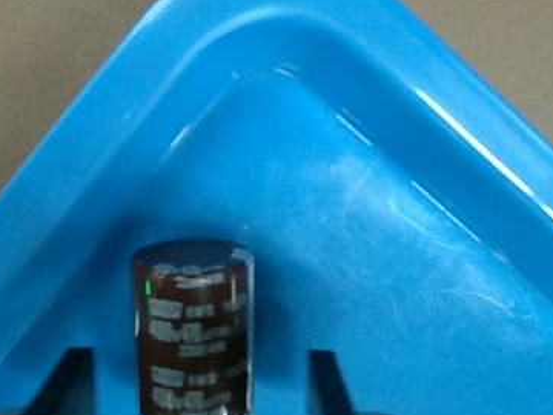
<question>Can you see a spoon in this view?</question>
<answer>No, there is no spoon in view.</answer>
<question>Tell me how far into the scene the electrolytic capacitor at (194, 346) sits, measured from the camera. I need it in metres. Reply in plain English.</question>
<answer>The depth at the electrolytic capacitor at (194, 346) is 0.140m.</answer>
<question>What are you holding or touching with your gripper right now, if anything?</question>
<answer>I don't appear to be holding anything, as there are visible gaps between my fingers and the dark cylinder.</answer>
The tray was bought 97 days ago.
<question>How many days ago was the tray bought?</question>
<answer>97 days ago</answer>
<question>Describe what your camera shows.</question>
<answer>A dark brown cylindrical capacitor with pale printed markings is in a shiny blue tray on a brownish surface, with two dark gripper fingertips at the bottom edge.</answer>
